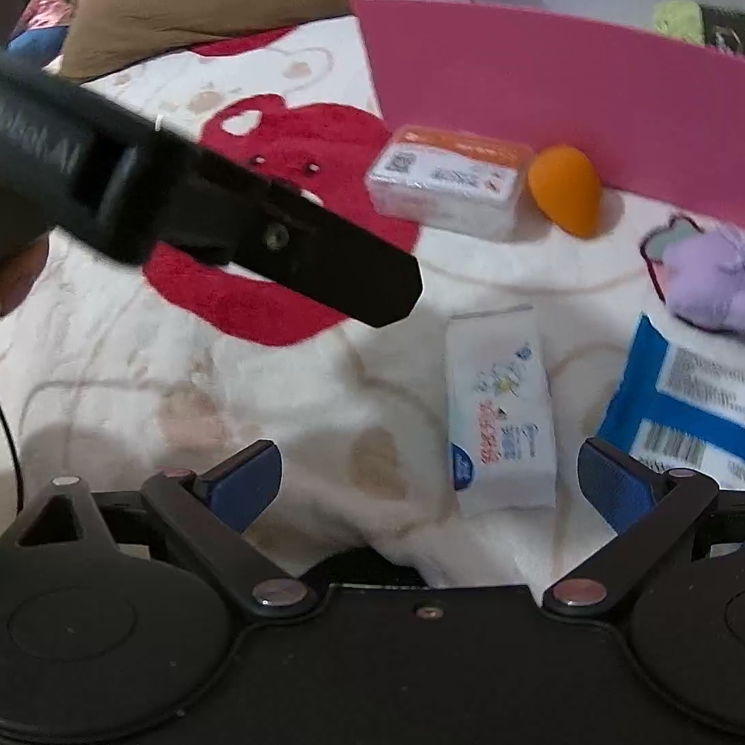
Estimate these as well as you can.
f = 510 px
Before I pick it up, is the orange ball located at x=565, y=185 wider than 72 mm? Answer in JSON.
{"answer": false}
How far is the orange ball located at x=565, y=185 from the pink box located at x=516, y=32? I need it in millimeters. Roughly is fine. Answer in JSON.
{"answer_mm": 87}
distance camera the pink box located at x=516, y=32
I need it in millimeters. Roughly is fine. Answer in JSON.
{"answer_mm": 225}
